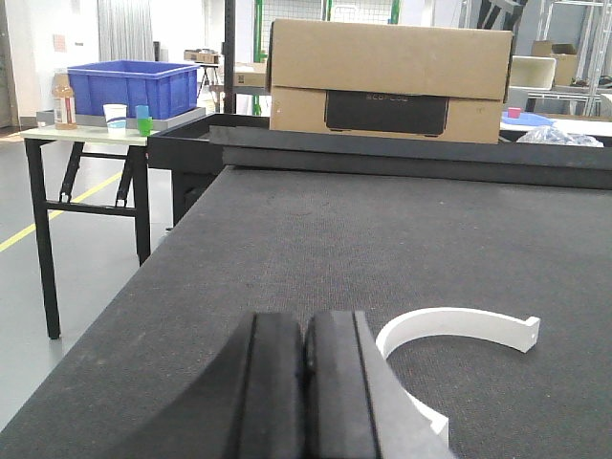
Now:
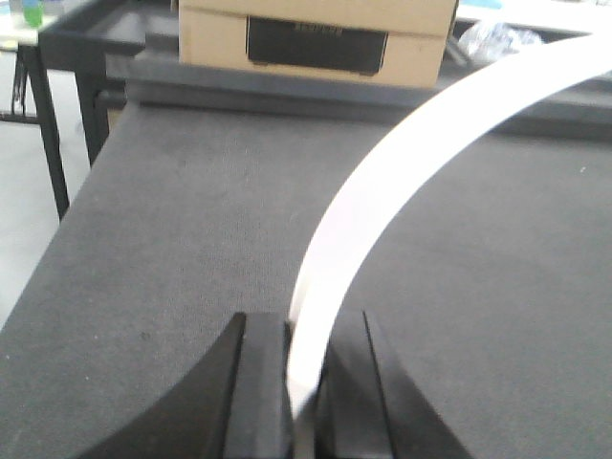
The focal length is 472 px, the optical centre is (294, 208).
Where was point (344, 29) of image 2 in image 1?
[410, 96]
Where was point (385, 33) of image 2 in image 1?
[447, 99]
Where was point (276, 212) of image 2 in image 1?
[358, 224]
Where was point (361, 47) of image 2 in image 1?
[426, 111]
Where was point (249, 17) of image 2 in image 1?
[327, 91]
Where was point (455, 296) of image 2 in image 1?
[545, 277]
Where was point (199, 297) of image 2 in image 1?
[294, 267]
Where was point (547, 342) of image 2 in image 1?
out of view
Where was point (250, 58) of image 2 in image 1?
[327, 126]
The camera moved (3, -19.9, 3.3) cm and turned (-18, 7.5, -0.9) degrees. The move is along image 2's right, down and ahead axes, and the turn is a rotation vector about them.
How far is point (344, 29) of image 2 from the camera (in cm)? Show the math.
Same point in image 1: (410, 96)
Lens distortion: small
Corrected for the turn = (410, 96) rotated by (18, -7.5, 0.9) degrees = (360, -73)
Parallax in y = -73 − 29 = -102 px
Pixels from centre = -73 − 208 = -281 px
Depth = (focal length × move down − pixels from centre × move ahead) / parallax = (472 × (-19.9) − (-281) × 3.3) / (-102) = (-9392.8 − (-927.3)) / (-102) = -8465.5 / (-102) = 83.0 cm
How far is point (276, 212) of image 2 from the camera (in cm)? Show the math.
Same point in image 1: (358, 224)
Lens distortion: small
Corrected for the turn = (358, 224) rotated by (18, -7.5, 0.9) degrees = (298, 73)
Parallax in y = 73 − 212 = -139 px
Pixels from centre = 73 − 208 = -135 px
Depth = (focal length × move down − pixels from centre × move ahead) / parallax = (472 × (-19.9) − (-135) × 3.3) / (-139) = (-9392.8 − (-445.5)) / (-139) = -8947.3 / (-139) = 64.4 cm
